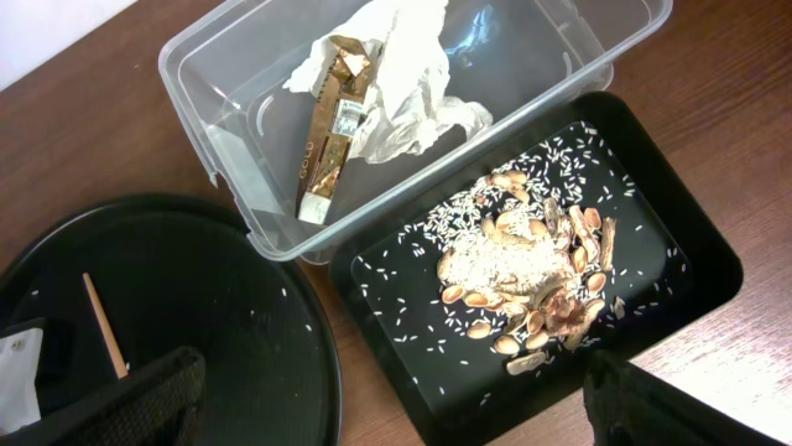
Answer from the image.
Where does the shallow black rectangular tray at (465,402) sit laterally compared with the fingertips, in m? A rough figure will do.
From here, 0.06 m right.
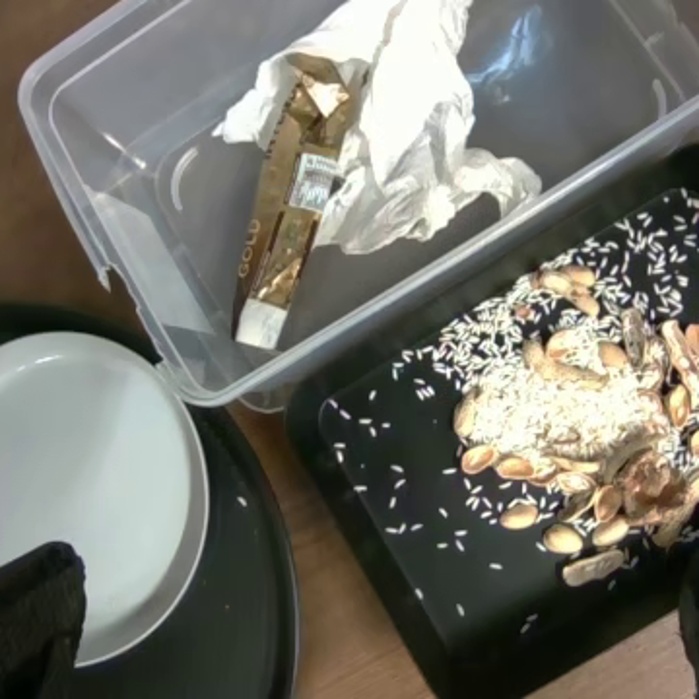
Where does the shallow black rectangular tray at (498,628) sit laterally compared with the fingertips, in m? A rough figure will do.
From here, 0.06 m right.
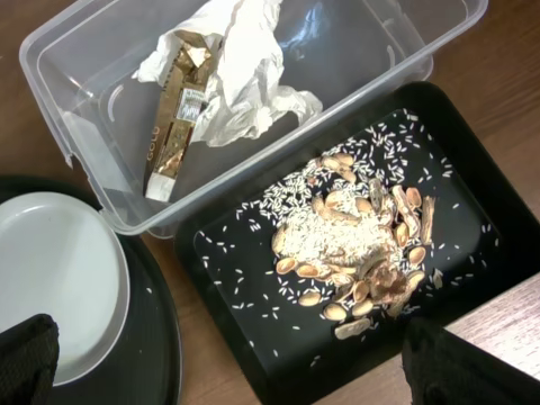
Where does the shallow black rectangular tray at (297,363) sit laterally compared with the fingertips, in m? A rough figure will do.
From here, 0.06 m right.
